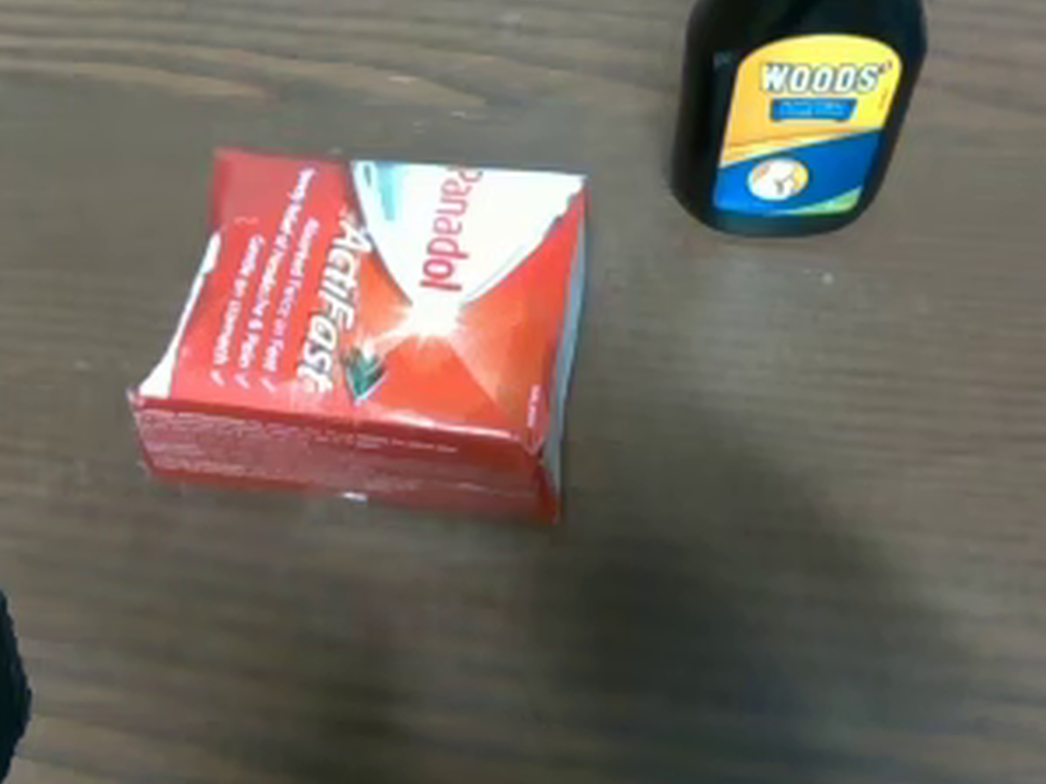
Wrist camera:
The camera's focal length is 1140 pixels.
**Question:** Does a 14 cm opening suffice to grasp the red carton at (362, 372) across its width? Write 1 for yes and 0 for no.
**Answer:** 1

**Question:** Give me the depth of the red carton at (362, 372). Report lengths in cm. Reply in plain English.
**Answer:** The red carton at (362, 372) lies at roughly 21.9 cm from the camera.

